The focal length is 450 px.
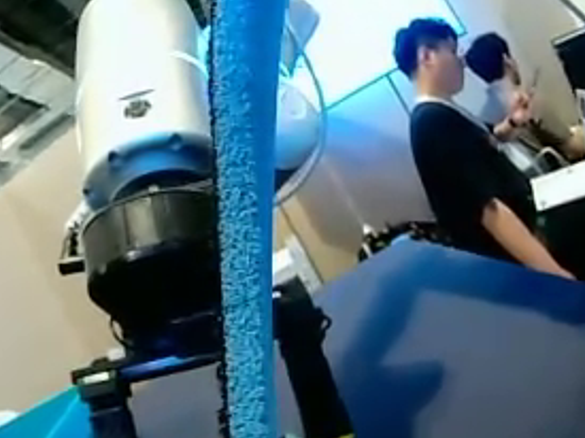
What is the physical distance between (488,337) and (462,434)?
0.503ft

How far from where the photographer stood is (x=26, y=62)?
17.140 ft

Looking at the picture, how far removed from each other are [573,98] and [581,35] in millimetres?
430

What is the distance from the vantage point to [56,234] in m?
2.41

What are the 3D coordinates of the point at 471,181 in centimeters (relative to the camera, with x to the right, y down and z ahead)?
(50.9, -11.4, 121.4)

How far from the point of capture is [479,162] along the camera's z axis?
1.23m

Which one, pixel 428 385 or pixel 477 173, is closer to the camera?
pixel 428 385

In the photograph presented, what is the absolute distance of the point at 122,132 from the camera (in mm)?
231

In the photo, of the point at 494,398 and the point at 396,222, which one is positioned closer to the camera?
the point at 494,398

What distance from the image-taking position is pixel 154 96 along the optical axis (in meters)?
0.24

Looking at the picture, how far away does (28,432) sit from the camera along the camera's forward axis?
25.29 inches

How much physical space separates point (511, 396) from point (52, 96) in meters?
7.44

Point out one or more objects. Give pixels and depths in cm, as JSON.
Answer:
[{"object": "insole", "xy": [254, 171], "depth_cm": 5.6}]

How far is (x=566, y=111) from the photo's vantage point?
2.22m

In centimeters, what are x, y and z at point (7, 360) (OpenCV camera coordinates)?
(-158.9, 75.6, 205.5)

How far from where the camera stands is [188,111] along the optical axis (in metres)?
0.25

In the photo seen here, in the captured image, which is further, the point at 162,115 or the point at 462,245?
the point at 462,245

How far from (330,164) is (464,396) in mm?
1801
